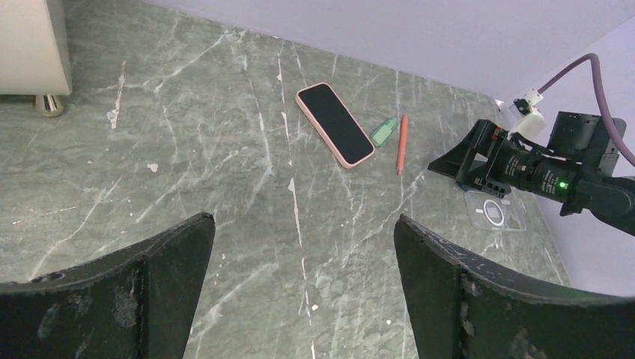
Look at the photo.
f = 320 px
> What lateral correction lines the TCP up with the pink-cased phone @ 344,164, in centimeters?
right by 4.7 centimeters
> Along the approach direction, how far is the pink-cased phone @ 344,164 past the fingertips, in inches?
10.3 inches
